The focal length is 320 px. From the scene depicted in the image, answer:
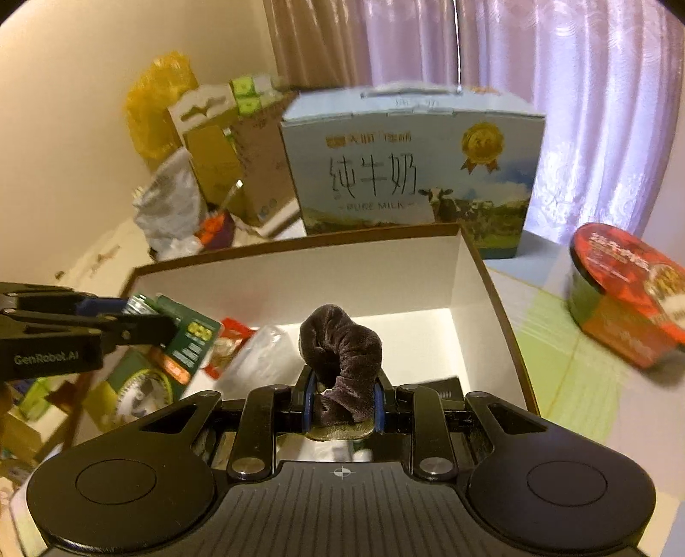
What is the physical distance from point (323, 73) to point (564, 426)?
5.643ft

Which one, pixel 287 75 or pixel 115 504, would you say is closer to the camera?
pixel 115 504

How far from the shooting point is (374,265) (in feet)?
0.989

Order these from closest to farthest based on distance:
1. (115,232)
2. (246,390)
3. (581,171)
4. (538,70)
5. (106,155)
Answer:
1. (246,390)
2. (538,70)
3. (581,171)
4. (106,155)
5. (115,232)

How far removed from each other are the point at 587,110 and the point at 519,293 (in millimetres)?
940

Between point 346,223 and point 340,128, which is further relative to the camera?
point 346,223

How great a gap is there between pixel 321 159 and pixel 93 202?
1448 mm

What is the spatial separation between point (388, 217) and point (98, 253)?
55.66 inches

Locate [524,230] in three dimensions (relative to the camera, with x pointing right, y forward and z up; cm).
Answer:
(28.0, 42.6, 10.1)

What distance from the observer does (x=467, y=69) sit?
2.921 ft

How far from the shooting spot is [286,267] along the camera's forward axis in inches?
11.87

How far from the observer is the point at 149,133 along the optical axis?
1068 mm

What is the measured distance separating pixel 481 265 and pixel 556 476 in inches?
8.14

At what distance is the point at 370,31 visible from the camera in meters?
0.992

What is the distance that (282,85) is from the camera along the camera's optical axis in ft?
3.502

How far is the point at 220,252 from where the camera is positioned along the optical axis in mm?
287

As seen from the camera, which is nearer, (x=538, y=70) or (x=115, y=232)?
(x=538, y=70)

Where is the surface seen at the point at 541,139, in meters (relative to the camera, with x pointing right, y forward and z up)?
(0.210, 0.259, 0.165)

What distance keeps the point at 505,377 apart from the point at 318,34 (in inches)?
65.75

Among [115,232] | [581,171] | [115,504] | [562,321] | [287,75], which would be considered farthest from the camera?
[287,75]

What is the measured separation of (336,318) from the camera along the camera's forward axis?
135 millimetres

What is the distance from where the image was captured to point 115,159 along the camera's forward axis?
1126 mm

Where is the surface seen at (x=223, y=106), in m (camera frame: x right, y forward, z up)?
(-0.515, 1.154, 0.828)
